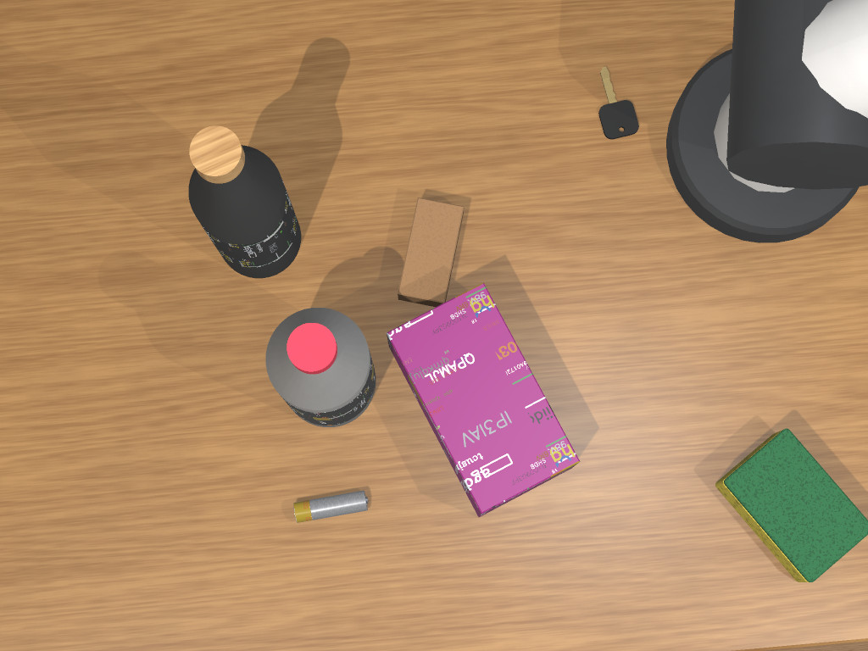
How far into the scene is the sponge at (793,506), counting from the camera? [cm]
105.8
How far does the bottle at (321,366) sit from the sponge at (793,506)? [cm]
34.4
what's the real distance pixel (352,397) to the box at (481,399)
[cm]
9.6
